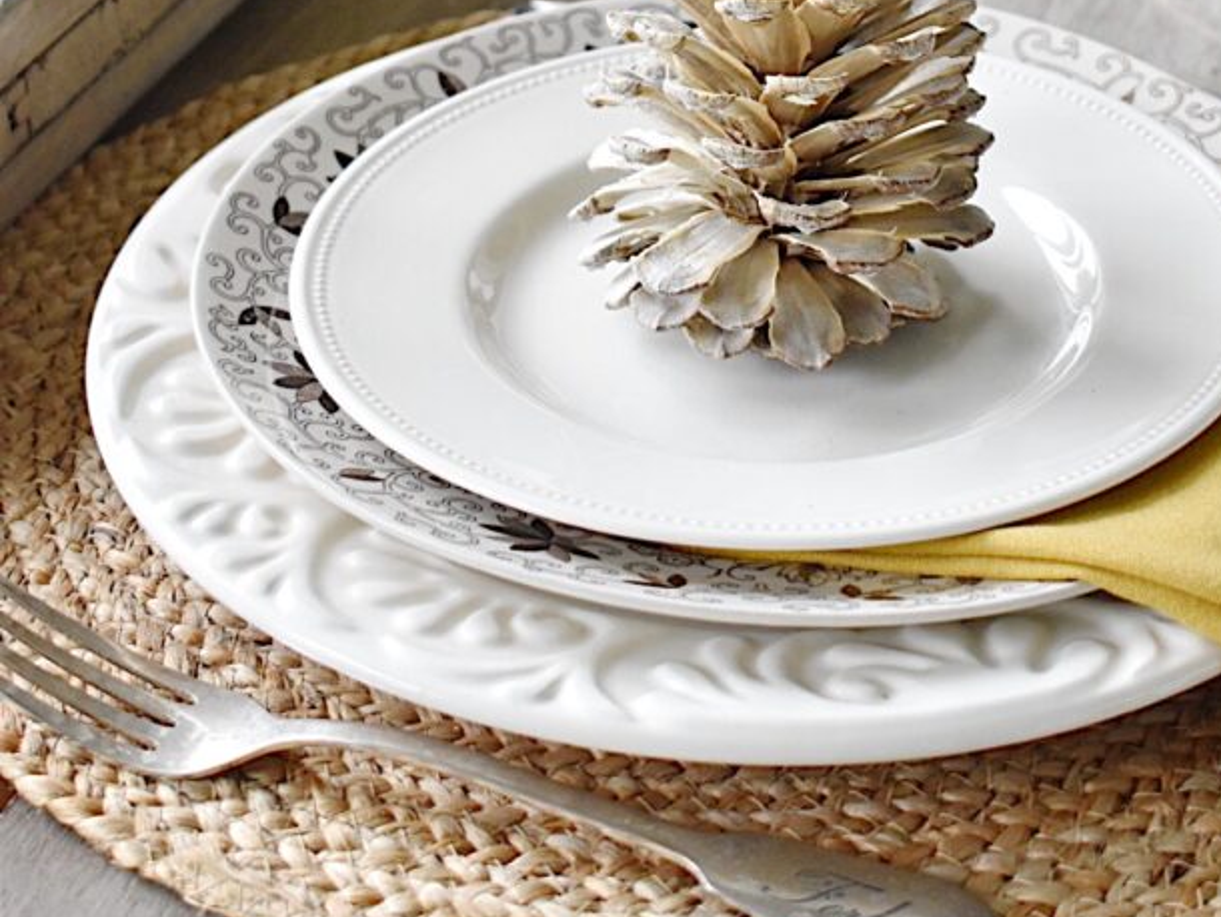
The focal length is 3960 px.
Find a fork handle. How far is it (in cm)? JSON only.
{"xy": [739, 867], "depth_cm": 81.7}
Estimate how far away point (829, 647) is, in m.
0.84
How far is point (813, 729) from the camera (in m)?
0.81
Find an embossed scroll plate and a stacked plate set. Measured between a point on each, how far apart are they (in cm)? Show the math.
Embossed scroll plate: at (597, 645), depth ~ 83.9 cm
Stacked plate set: at (597, 451), depth ~ 86.6 cm
Offset in the image plane ~ 3.8 cm
Depth offset = 86.6 - 83.9 = 2.7 cm
Total distance = sqrt(offset in the image plane**2 + depth offset**2) = sqrt(3.8**2 + 2.7**2) = 4.7 cm
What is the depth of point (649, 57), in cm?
91.1
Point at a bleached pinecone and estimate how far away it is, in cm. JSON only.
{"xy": [795, 81], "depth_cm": 88.4}
